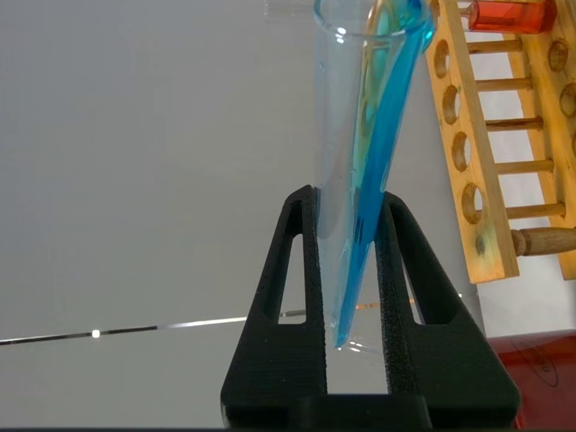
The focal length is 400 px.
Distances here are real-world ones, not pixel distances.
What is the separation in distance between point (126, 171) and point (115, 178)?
0.044 ft

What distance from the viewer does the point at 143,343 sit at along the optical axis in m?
0.407

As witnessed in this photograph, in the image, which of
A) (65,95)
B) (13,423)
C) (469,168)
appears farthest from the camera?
(65,95)

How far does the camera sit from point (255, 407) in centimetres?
6.9

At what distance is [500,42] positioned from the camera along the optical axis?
0.274 m

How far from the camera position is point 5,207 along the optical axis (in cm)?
42.2

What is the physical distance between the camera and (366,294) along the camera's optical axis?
0.413m

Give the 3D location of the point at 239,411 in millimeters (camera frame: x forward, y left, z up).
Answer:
(69, 8, -34)

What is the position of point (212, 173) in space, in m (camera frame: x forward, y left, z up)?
(0.437, 0.080, 0.045)

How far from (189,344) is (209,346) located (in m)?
0.021

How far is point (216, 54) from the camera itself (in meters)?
0.457

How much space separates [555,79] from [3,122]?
0.507 metres

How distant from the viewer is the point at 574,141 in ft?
0.746

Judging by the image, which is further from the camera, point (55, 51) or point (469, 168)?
point (55, 51)

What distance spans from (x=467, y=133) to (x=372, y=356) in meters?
0.266

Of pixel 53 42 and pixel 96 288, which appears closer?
pixel 96 288

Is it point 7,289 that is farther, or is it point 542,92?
point 7,289

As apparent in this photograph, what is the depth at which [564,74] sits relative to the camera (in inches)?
9.06

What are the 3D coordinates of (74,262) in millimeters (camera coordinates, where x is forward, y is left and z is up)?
(417, 217, -47)

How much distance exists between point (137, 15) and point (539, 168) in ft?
1.435

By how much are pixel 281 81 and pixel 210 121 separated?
9.4 cm

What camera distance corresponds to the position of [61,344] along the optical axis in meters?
0.405

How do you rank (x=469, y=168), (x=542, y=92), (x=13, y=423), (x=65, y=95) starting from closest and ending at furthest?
(x=469, y=168) → (x=542, y=92) → (x=13, y=423) → (x=65, y=95)
